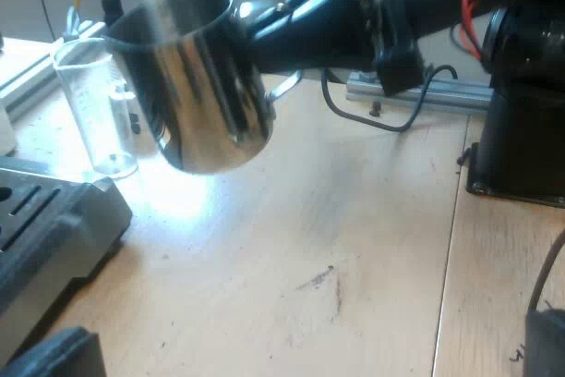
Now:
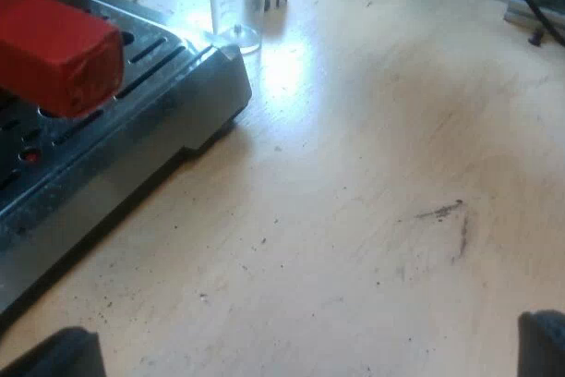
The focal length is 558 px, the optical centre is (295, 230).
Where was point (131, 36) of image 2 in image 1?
[9, 190]
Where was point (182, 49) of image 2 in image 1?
[58, 191]
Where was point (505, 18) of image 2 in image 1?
[347, 98]
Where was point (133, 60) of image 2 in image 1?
[13, 212]
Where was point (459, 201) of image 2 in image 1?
[330, 267]
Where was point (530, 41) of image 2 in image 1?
[371, 113]
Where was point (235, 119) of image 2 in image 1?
[122, 238]
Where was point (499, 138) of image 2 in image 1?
[356, 203]
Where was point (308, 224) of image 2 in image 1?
[202, 319]
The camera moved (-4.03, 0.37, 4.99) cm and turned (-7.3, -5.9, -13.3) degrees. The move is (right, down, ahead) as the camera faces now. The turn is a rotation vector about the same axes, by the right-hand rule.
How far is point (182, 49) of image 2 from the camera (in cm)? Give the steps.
Match in image 1: (58, 191)
Lens distortion: small
Corrected for the turn = (58, 191) rotated by (7.3, 5.9, 13.3) degrees = (141, 75)
Parallax in x = 141 - 182 = -41 px
Pixels from centre = 141 - 295 = -154 px
Depth = (focal length * move right - pixels from centre * move ahead) / parallax = (558 * (-4.03) - (-154) * 4.99) / (-41) = (-2248.74 - (-768.46)) / (-41) = -1480.28 / (-41) = 36.1 cm
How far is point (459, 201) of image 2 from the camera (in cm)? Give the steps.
Match in image 1: (330, 267)
Lens distortion: small
Corrected for the turn = (330, 267) rotated by (7.3, 5.9, 13.3) degrees = (386, 210)
Parallax in x = 386 - 459 = -73 px
Pixels from centre = 386 - 295 = 91 px
Depth = (focal length * move right - pixels from centre * move ahead) / parallax = (558 * (-4.03) - 91 * 4.99) / (-73) = (-2248.74 - 454.09) / (-73) = -2702.83 / (-73) = 37.0 cm
